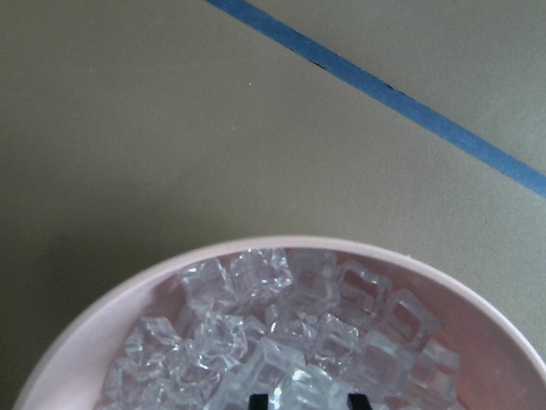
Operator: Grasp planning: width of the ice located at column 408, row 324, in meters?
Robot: I'd say 0.024 m.
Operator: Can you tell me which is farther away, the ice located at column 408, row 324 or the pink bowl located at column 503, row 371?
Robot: I think the ice.
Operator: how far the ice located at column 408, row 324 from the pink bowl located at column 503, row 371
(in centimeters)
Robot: Looks like 4.0 cm.
